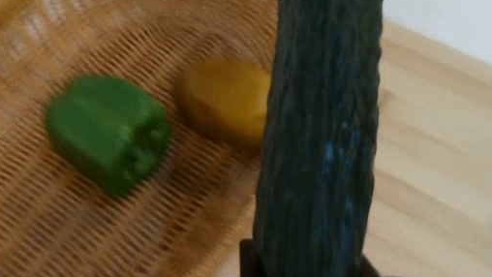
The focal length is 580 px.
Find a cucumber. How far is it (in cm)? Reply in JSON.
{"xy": [323, 124], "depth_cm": 14.3}
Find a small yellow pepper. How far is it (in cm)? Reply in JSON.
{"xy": [226, 98], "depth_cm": 39.0}
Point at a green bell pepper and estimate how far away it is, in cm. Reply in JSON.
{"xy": [109, 131], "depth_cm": 37.9}
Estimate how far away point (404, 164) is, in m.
0.428
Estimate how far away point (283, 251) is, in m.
0.146
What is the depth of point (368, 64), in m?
0.145
